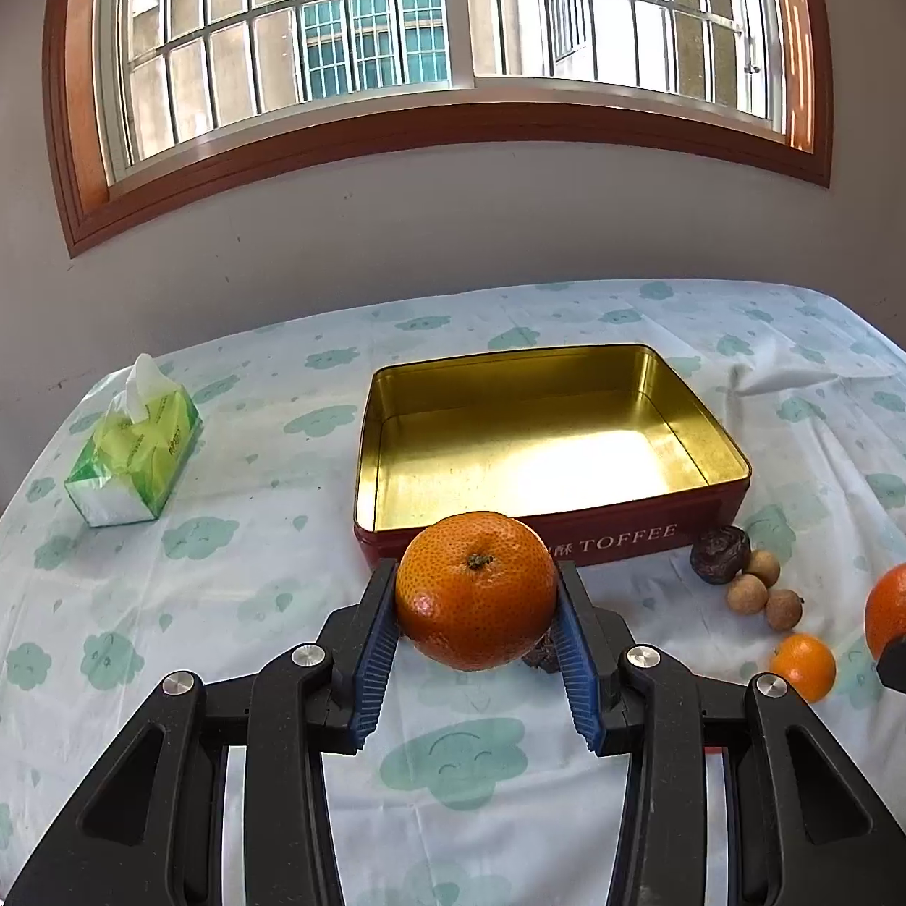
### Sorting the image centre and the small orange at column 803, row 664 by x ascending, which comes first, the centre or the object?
the centre

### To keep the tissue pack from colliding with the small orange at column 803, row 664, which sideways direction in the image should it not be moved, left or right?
right

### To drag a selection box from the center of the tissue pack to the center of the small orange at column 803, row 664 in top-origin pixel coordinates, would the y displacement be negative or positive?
positive

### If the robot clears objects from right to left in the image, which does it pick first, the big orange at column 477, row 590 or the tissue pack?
the big orange

